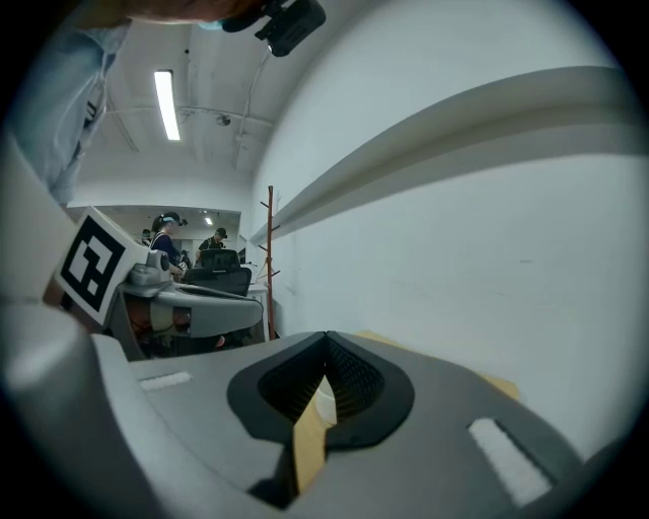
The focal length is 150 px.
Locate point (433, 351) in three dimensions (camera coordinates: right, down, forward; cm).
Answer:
(35.7, 31.3, 40.2)

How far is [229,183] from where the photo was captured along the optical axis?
2832mm

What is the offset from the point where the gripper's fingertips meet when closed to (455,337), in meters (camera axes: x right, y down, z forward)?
(0.401, 0.189, 0.246)

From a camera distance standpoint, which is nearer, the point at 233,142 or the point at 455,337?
the point at 455,337

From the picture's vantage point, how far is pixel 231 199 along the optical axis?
2.853 m

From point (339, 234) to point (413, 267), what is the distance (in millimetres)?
435

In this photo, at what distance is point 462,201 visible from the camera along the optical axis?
348 millimetres

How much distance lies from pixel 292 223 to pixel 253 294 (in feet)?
2.538

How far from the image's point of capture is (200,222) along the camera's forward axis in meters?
4.606

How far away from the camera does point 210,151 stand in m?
2.328

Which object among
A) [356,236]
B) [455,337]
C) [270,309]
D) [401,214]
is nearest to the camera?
[455,337]

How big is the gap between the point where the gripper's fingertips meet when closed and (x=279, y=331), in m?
1.897

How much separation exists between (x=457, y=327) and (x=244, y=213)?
359.7 cm

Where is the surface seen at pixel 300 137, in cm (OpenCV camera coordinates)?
(-18.2, -85.5, 91.7)

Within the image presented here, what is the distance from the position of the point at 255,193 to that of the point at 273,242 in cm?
127.3

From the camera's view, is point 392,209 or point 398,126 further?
point 392,209

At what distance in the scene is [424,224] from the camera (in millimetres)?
455

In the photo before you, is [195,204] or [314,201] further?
[195,204]

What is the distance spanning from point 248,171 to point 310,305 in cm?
347.1

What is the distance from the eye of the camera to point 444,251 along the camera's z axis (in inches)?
15.82

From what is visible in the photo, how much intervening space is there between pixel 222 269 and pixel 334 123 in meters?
1.144

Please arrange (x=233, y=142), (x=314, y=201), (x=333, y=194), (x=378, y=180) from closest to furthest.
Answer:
(x=378, y=180)
(x=333, y=194)
(x=314, y=201)
(x=233, y=142)

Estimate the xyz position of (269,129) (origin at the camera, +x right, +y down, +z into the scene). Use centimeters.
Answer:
(-89.0, -200.5, 189.4)

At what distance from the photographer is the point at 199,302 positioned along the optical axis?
0.097 meters

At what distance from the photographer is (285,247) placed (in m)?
1.490

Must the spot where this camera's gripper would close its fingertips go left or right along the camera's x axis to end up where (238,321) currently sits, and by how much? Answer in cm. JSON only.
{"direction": "left", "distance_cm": 7.3}

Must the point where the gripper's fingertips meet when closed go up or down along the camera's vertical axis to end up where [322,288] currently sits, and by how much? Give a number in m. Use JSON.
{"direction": "down", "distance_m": 0.139}
